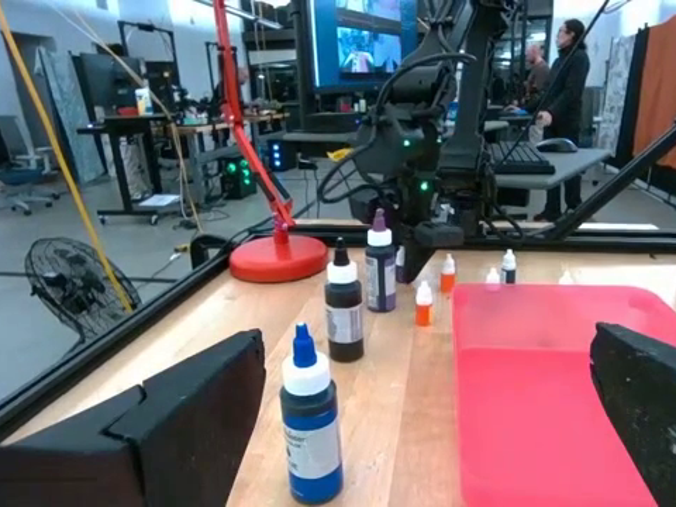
### Nudging the blue bottle at (309, 399) sideways with fingers on its right side in the camera's view: away from the gripper or toward the gripper?
away from the gripper

### Is it correct to say that the purple-topped bottle at (380, 248) sits farther from the camera than the blue bottle at (309, 399)?
yes

### Would nudging the blue bottle at (309, 399) a little to the right in the camera's view make the gap between the blue bottle at (309, 399) and the gripper smaller or larger?
smaller

